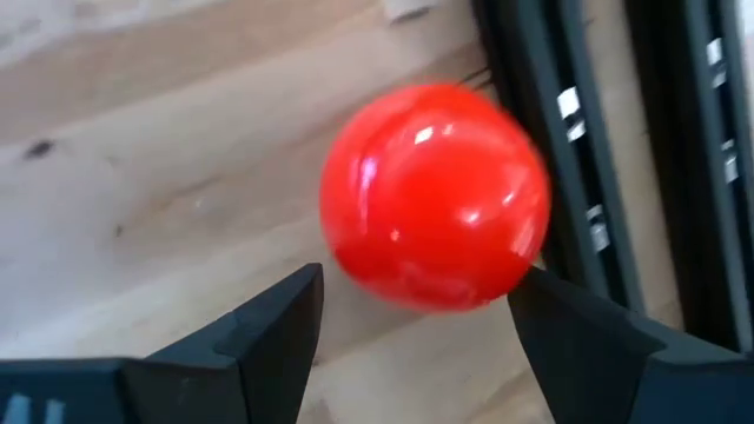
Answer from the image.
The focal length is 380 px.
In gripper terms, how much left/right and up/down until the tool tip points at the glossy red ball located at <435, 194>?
right 0.001 meters, up 0.031 meters
